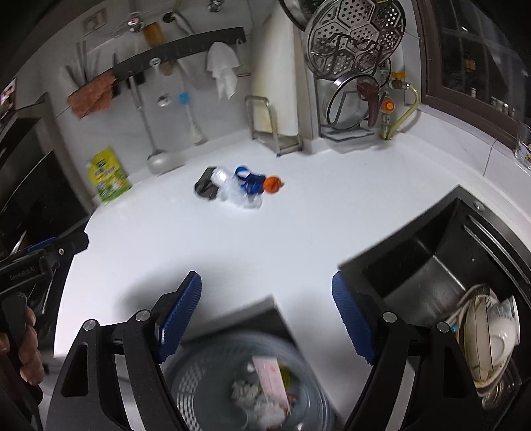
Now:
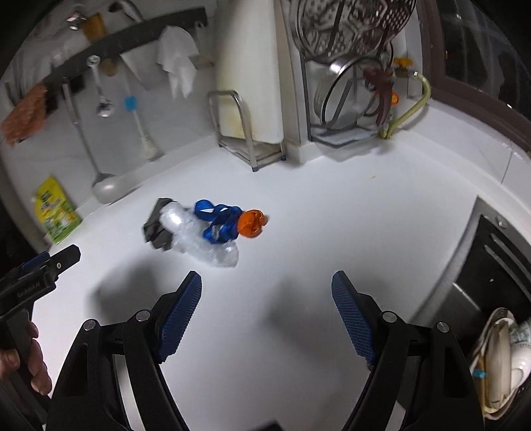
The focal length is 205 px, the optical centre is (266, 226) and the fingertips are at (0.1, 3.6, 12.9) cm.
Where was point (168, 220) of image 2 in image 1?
[217, 177]
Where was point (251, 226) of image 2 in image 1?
[272, 185]
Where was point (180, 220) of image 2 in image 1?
[225, 177]
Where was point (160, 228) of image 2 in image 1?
[209, 185]
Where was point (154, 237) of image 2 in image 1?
[203, 191]
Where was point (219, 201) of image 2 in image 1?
[251, 171]
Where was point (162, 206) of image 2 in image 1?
[212, 169]
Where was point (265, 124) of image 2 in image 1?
[286, 121]
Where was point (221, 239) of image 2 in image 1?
[252, 192]
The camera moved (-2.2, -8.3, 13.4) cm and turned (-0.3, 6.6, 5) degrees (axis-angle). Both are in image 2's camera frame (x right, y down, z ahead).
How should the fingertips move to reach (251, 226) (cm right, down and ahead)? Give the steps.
Match in image 1: (272, 185)
Lens distortion: small
Without the rotation = (272, 185) rotated by (0.3, -6.6, -5) degrees = (245, 184)
Parallax in y = 184 - 226 = -42 px
Pixels from centre = 184 - 226 = -42 px
Depth = (focal length * move down - pixels from centre * move ahead) / parallax = (205 * (-8.3) - (-42) * 13.4) / (-42) = (-1701.5 - (-562.8)) / (-42) = -1138.7 / (-42) = 27.1 cm
Right of the camera = (x - centre x) * depth / focal length = (251 - 266) * 27.1 / 205 = -2.0 cm
Down from the camera = (y - centre y) * depth / focal length = (226 - 226) * 27.1 / 205 = 0.0 cm
Offset = (right, down, depth) - fingertips = (-2.0, 0.0, 27.1) - (0.1, 3.6, 12.9) = (-2.1, -3.6, 14.2) cm
Between the fingers? no
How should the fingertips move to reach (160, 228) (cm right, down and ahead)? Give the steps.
Match in image 1: (209, 185)
Lens distortion: too large to triangulate
Depth: about 28.4 cm
Right of the camera: about -16.3 cm
Down from the camera: about 0.3 cm
Offset = (right, down, depth) - fingertips = (-16.3, 0.3, 28.4) - (0.1, 3.6, 12.9) = (-16.4, -3.3, 15.5) cm
Between the fingers? no
